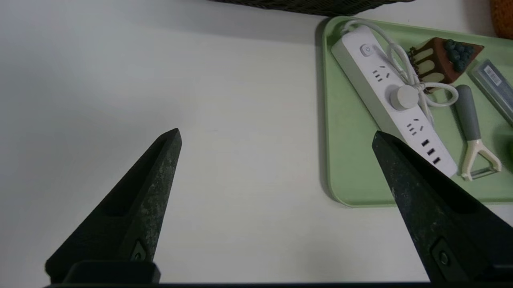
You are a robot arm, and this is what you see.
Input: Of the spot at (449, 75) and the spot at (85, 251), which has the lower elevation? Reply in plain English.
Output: The spot at (449, 75) is lower.
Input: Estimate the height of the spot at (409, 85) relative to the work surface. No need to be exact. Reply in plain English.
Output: It's 4 cm up.
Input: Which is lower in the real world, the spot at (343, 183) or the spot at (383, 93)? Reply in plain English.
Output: The spot at (343, 183) is lower.
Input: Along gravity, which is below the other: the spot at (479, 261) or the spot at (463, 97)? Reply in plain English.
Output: It's the spot at (463, 97).
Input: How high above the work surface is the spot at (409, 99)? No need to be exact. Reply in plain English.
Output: It's 5 cm up.
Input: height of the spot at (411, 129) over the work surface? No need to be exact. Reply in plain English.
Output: Its height is 3 cm.
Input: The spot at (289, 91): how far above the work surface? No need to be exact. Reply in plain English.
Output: Its height is 0 cm.
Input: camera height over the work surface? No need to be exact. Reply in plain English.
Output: The camera is at 32 cm.
